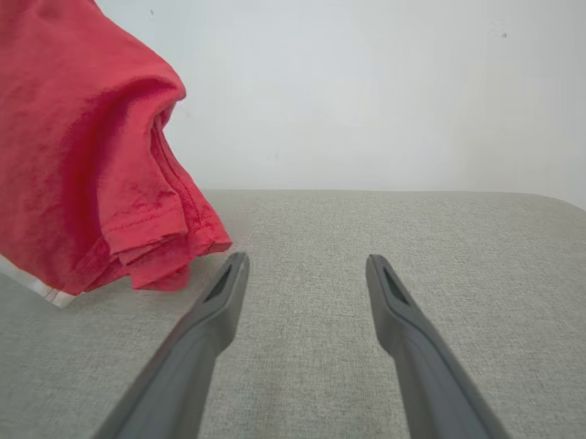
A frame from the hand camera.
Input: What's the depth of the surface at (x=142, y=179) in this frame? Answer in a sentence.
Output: The camera is separated from the surface at (x=142, y=179) by 6.8 in.
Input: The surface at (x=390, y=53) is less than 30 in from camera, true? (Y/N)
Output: Y
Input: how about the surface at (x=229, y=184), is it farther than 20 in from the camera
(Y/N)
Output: Y
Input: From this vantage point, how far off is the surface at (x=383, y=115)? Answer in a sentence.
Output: The distance from the camera to the surface at (x=383, y=115) is 20.2 in.
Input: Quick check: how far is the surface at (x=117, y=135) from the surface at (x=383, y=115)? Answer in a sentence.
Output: A straight line from the surface at (x=117, y=135) to the surface at (x=383, y=115) would be 17.6 in long.
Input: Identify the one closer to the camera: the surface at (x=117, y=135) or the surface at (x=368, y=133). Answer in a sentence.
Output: Of the surface at (x=117, y=135) and the surface at (x=368, y=133), nearest the camera position is the surface at (x=117, y=135).
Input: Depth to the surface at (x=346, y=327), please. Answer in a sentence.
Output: The surface at (x=346, y=327) lies at roughly 7.9 in from the camera.
